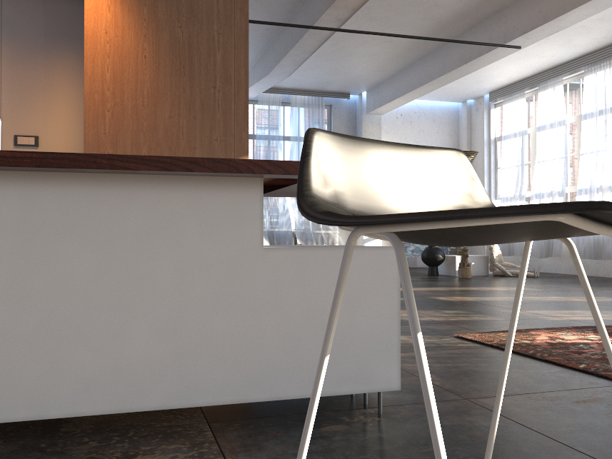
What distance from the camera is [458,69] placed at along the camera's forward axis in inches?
407

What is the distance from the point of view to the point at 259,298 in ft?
7.45

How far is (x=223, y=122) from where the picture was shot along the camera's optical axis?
14.3ft

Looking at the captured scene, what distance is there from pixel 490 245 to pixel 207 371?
9.94 meters

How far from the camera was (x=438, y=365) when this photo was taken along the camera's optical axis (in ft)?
11.2

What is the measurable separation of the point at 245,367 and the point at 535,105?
1228 centimetres

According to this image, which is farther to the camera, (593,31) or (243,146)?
(593,31)

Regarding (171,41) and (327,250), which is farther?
(171,41)

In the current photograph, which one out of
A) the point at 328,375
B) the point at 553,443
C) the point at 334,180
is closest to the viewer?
the point at 334,180

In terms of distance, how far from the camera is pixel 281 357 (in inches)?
90.2

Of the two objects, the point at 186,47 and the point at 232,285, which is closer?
the point at 232,285

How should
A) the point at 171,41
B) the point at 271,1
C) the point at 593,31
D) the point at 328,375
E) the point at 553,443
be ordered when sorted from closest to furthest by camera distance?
the point at 553,443 < the point at 328,375 < the point at 171,41 < the point at 271,1 < the point at 593,31

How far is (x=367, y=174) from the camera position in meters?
0.83

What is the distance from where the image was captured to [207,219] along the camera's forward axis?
2.22m

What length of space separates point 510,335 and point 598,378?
8.23 ft

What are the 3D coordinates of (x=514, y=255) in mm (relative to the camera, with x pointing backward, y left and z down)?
(-13157, -4371, 539)

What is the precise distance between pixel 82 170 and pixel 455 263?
10.0m

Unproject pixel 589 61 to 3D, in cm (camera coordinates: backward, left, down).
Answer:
(-1112, -504, -298)

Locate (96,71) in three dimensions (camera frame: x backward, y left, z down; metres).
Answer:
(-4.13, 1.36, -1.02)

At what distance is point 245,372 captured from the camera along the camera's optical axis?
2.25m

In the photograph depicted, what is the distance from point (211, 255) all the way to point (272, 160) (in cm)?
39

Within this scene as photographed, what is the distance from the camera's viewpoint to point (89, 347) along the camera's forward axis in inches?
83.1

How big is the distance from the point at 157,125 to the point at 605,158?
902cm
